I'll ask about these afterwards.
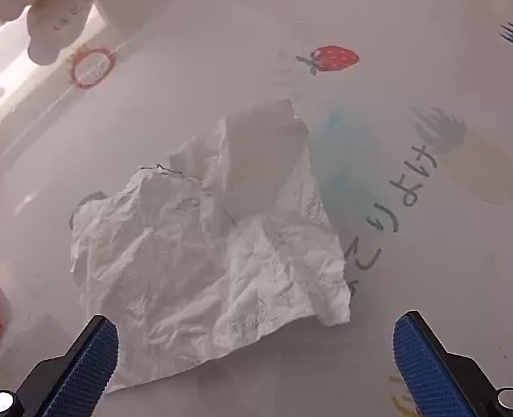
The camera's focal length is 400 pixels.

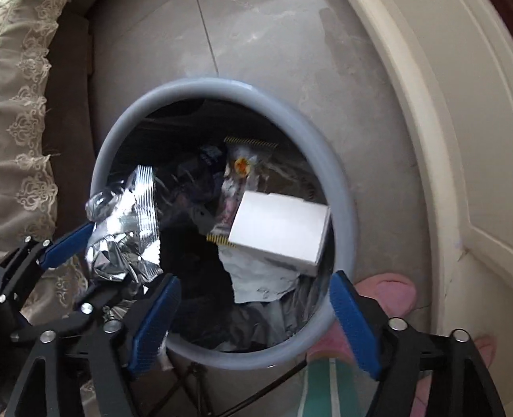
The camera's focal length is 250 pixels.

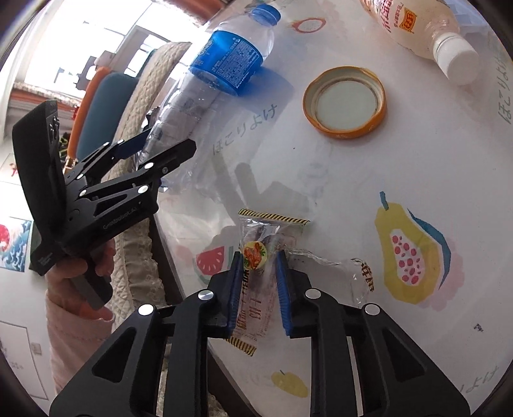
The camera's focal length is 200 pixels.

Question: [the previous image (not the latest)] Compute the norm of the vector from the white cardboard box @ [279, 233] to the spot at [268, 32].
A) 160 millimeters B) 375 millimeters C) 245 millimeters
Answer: B

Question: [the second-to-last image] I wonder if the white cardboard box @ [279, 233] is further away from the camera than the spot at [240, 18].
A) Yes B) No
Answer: B

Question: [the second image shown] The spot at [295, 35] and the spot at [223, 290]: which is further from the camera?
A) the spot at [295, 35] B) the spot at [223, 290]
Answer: A

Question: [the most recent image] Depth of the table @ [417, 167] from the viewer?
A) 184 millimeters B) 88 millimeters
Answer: B

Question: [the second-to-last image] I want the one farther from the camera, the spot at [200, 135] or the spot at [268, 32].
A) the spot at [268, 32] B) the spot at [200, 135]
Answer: A

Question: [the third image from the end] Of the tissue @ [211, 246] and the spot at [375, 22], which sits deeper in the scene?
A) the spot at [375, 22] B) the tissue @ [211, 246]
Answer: A

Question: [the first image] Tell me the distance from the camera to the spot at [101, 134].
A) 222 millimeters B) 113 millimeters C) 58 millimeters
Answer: A

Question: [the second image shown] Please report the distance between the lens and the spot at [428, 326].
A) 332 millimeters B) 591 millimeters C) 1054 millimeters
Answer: A

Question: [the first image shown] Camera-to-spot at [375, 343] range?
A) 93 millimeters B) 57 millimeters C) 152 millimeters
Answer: C

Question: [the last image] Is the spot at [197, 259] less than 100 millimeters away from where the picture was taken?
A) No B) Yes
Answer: A

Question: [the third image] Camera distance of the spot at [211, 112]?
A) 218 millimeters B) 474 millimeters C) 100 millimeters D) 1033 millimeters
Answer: A

